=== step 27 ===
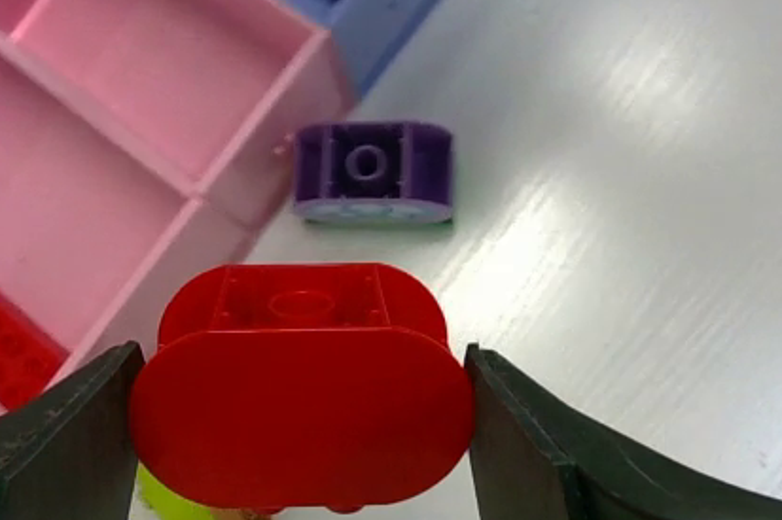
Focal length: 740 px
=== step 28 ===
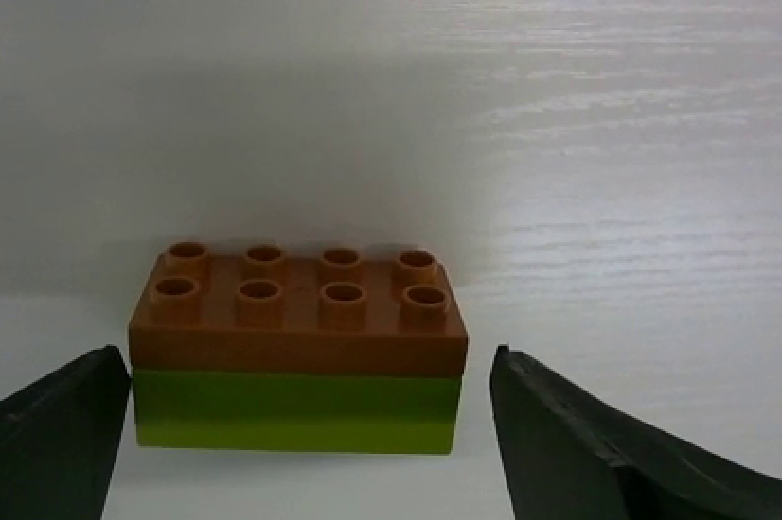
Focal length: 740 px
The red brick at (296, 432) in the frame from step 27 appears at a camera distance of 136 mm.
